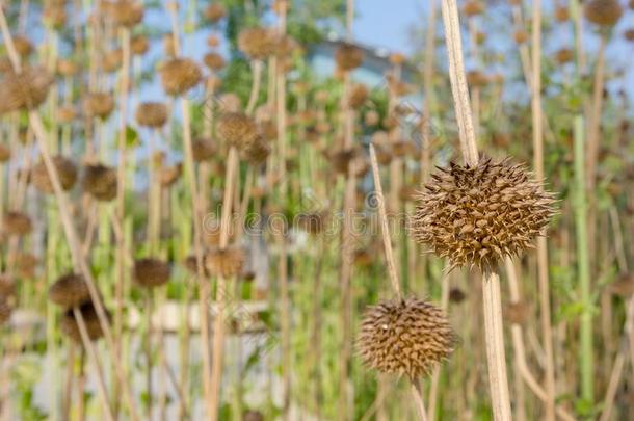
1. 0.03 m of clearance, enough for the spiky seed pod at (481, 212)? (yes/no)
No.
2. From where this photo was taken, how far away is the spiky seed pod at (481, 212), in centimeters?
Roughly 40.2 cm.
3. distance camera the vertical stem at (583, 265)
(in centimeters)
Roughly 84.5 cm.
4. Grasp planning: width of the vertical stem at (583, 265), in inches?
Roughly 0.4 in.
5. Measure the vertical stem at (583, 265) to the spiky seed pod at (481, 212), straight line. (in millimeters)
Roughly 467 mm.
